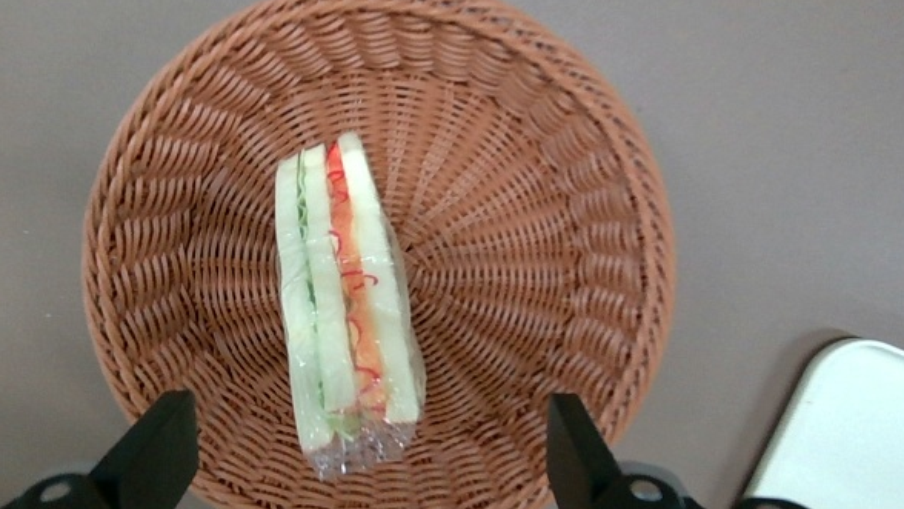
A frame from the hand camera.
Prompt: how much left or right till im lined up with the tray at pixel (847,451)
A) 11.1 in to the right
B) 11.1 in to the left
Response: A) 11.1 in to the right

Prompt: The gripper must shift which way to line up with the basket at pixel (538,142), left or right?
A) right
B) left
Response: A) right

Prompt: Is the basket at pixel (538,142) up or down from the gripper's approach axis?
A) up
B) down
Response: A) up

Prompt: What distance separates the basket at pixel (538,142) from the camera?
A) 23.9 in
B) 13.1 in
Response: B) 13.1 in

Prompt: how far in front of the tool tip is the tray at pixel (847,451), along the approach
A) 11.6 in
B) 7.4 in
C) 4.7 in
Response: B) 7.4 in

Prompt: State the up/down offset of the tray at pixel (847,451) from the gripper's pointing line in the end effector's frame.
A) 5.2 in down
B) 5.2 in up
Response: A) 5.2 in down

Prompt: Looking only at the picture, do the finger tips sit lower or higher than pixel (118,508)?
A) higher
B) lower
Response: A) higher

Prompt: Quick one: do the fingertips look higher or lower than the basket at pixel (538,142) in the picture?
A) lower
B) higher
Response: A) lower

